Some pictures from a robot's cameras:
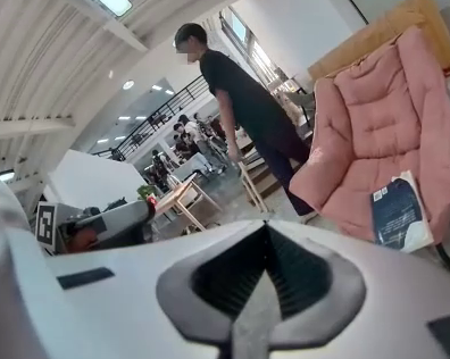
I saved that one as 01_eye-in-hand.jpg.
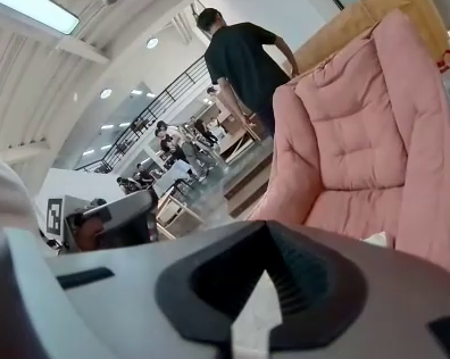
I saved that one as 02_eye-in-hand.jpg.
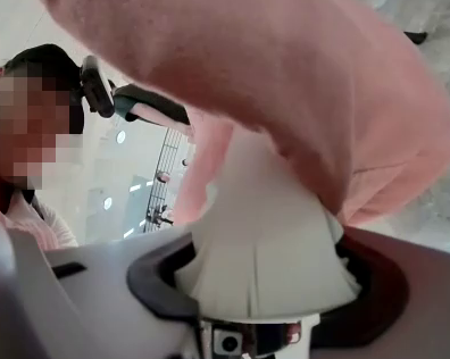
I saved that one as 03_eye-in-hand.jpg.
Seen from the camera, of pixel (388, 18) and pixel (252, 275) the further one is pixel (388, 18).
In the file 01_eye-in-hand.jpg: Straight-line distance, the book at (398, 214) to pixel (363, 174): 11 inches.
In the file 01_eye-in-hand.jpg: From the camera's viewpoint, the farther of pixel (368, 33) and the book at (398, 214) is pixel (368, 33).
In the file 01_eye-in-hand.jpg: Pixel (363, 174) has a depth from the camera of 23 inches.
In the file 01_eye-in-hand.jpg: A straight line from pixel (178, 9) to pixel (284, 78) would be 81 inches long.
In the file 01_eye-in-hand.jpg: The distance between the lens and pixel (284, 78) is 94 inches.
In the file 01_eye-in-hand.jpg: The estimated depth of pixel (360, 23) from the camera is 35 inches.
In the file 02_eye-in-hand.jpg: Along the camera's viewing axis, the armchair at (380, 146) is 15 inches out.
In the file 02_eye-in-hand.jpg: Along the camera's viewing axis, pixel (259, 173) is 84 inches out.
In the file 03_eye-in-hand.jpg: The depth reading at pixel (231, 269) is 3 inches.
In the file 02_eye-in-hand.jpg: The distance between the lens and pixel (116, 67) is 82 inches.
